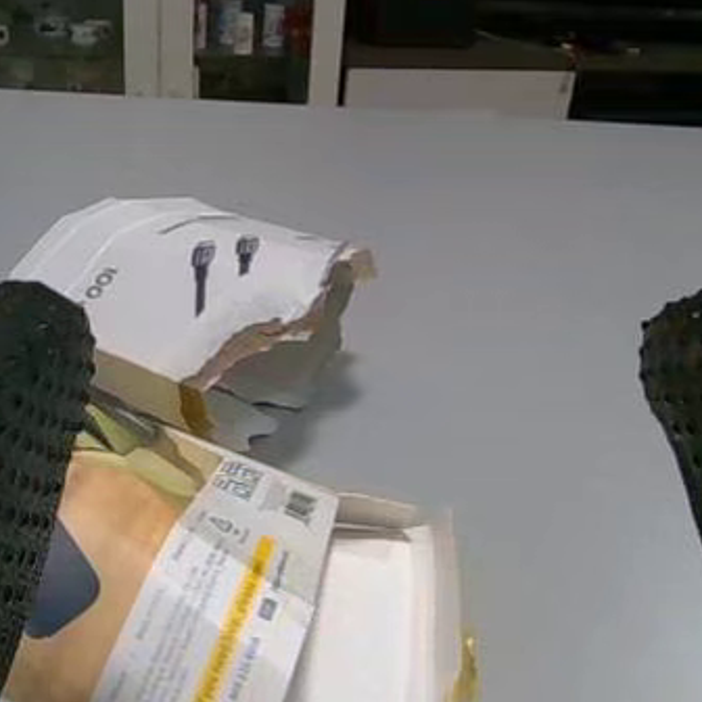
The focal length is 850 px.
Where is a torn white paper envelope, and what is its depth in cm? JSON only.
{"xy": [205, 299], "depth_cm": 26.5}
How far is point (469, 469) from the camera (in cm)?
27.8
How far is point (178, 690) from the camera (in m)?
0.153
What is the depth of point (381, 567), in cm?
22.1
